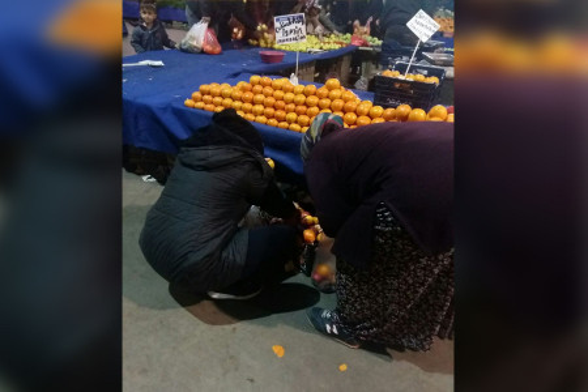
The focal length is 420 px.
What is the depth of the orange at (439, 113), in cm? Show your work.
Edges: (427, 114), (448, 114)
Real size ≈ 10.8 cm
Size in pixels = 448 - 427 = 21 px
Depth = focal length × real size / size in pixels = 420 × 10.8 / 21 = 216.0 cm
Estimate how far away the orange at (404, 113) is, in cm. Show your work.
Edges: (395, 110), (412, 109)
Real size ≈ 9.5 cm
Size in pixels = √((412 - 395)² + (110 - 109)²) = 17 px
Depth = focal length × real size / size in pixels = 420 × 9.5 / 17 = 234.7 cm
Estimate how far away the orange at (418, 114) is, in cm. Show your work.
Edges: (408, 114), (426, 114)
Real size ≈ 9.8 cm
Size in pixels = 426 - 408 = 18 px
Depth = focal length × real size / size in pixels = 420 × 9.8 / 18 = 228.7 cm
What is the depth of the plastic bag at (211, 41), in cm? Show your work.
Edges: (211, 28), (211, 54)
Real size ≈ 33.1 cm
Size in pixels = 54 - 28 = 26 px
Depth = focal length × real size / size in pixels = 420 × 33.1 / 26 = 534.7 cm
